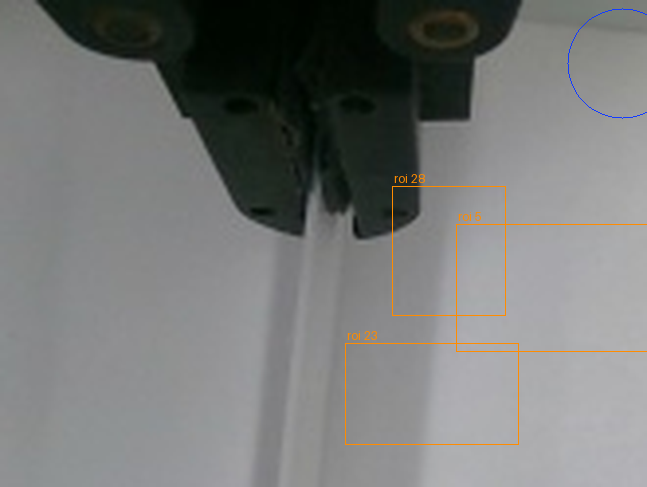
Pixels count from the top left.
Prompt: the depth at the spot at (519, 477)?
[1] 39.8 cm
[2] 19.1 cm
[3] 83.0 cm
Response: 2

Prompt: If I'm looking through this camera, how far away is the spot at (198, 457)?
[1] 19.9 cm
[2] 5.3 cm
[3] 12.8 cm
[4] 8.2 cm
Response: 1

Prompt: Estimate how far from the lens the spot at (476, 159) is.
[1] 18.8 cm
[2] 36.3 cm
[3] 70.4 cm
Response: 1

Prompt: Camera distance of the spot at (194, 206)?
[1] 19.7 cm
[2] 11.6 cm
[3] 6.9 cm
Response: 1

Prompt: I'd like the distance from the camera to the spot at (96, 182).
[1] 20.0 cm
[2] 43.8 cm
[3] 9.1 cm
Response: 1

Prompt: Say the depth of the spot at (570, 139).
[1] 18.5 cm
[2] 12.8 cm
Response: 1

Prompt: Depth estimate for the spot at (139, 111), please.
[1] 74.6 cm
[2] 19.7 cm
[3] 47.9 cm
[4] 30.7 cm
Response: 2

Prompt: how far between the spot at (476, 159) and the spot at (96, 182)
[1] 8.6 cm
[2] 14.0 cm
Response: 1

